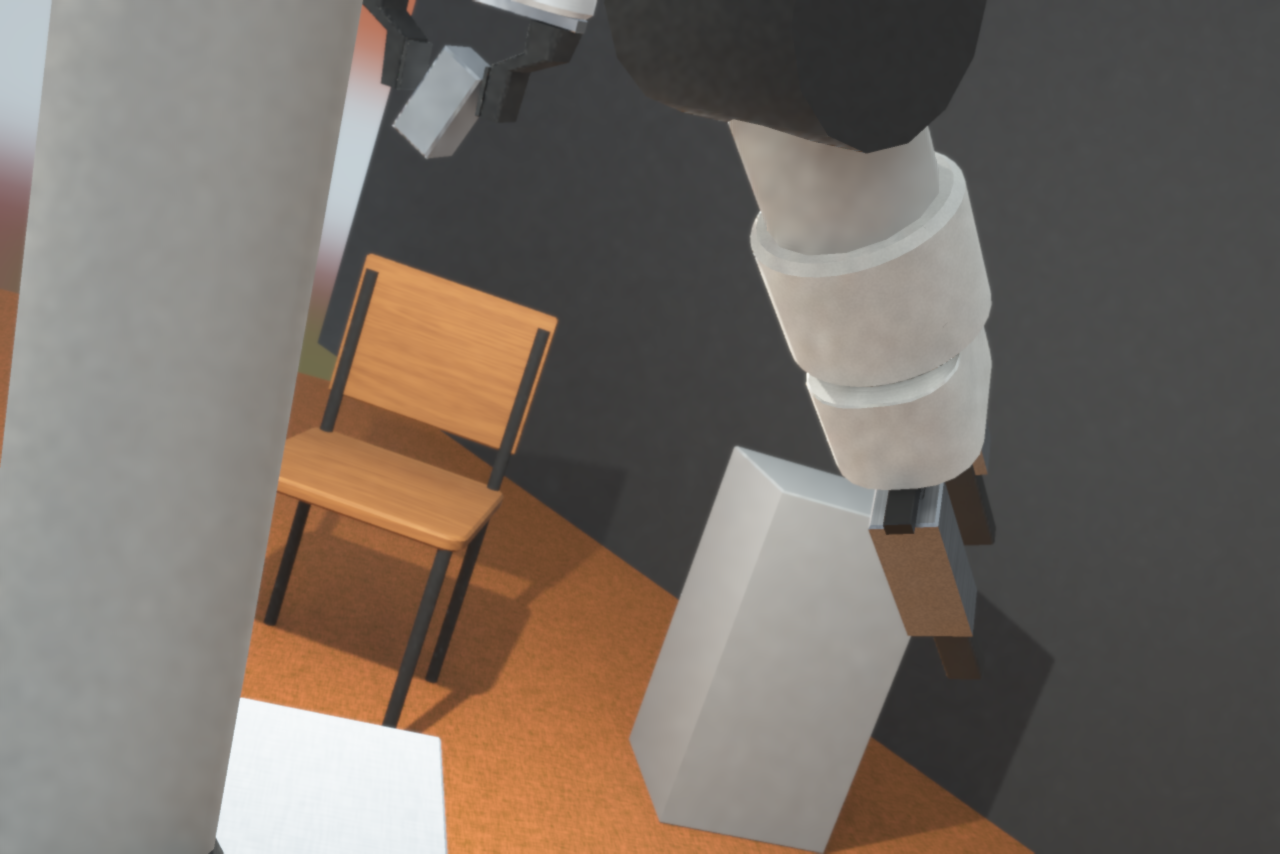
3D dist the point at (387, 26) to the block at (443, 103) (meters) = 0.05
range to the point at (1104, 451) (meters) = 2.66
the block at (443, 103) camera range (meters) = 0.54
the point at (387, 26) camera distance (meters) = 0.55
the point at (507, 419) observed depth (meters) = 2.38
